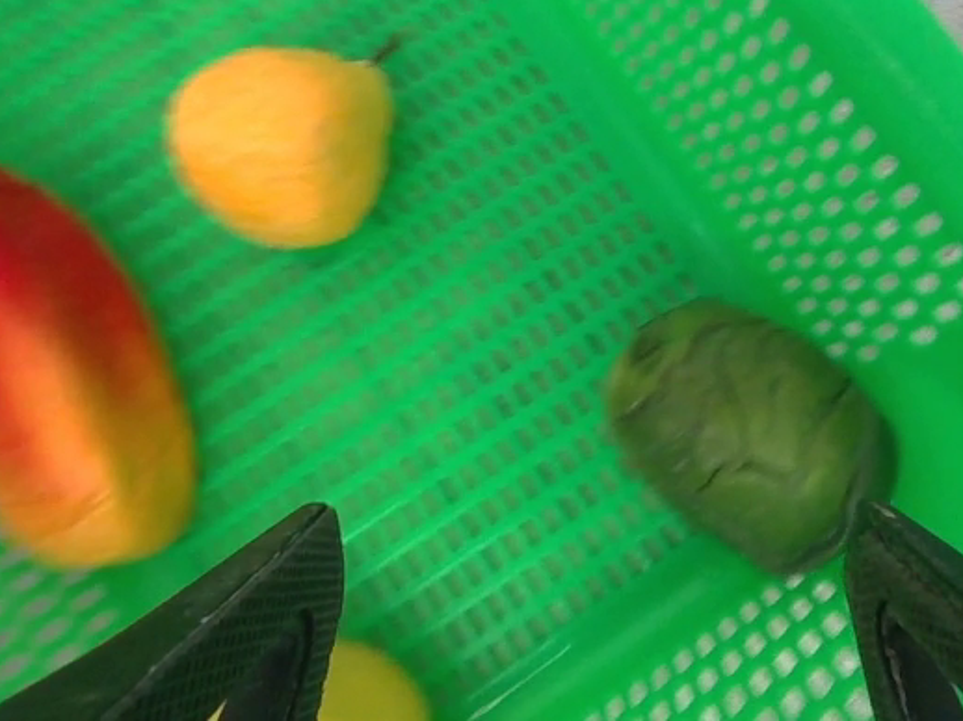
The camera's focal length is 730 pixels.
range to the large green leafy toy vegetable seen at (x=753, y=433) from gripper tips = 74mm.
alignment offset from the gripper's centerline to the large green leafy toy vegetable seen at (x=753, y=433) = 36mm right and 28mm down.
